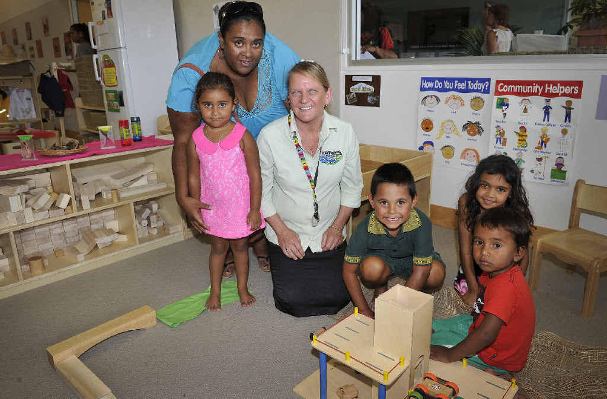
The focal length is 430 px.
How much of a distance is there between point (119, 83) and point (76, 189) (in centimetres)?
203

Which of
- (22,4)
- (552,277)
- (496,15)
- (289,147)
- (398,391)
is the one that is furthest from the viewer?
(22,4)

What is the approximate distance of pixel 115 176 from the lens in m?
3.16

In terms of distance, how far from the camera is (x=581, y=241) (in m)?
2.42

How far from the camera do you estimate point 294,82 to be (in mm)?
2104

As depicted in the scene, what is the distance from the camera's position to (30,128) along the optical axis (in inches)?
227

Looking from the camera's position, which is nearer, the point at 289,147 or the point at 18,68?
the point at 289,147

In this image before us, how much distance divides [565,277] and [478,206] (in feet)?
3.03

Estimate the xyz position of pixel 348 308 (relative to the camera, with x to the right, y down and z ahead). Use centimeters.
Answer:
(25, 59, 235)

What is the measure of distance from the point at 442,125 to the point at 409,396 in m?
2.50

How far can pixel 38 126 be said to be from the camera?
7.02m

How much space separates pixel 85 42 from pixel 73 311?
4.28m

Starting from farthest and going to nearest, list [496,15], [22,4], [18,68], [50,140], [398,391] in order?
[22,4] → [18,68] → [50,140] → [496,15] → [398,391]

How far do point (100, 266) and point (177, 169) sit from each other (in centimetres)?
112

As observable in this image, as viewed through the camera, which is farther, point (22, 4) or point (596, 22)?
point (22, 4)

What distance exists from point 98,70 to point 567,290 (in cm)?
500

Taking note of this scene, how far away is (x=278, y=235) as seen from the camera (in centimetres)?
234

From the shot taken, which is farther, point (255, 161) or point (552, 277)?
point (552, 277)

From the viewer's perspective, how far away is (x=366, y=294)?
8.25 ft

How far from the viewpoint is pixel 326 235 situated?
233 centimetres

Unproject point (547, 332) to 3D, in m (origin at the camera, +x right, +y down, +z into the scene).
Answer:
(1.15, 0.63, 2.04)

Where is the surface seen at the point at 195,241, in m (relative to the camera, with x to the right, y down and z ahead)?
(-0.84, 0.32, 3.35)

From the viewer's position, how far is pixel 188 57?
2.38 m
